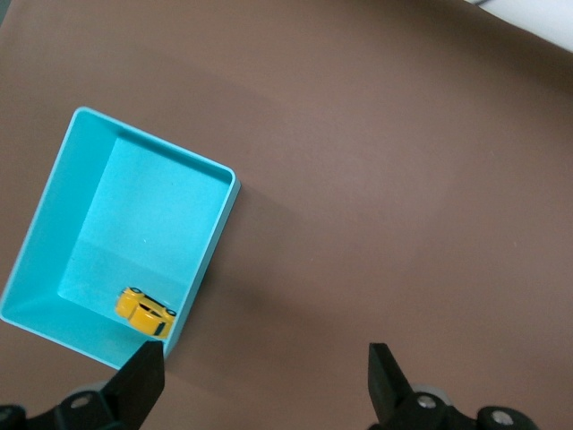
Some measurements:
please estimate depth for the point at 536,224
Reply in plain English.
About 56.1 cm.

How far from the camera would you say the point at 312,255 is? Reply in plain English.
57.6 cm from the camera.

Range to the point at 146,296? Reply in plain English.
The point at 146,296 sits about 57.8 cm away.

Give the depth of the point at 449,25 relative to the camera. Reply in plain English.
It's roughly 55.4 cm from the lens.

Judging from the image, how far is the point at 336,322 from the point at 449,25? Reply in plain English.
Approximately 51.8 cm.

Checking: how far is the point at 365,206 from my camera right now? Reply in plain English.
It's about 57.0 cm away.

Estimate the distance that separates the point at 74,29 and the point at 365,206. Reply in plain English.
About 56.9 cm apart.

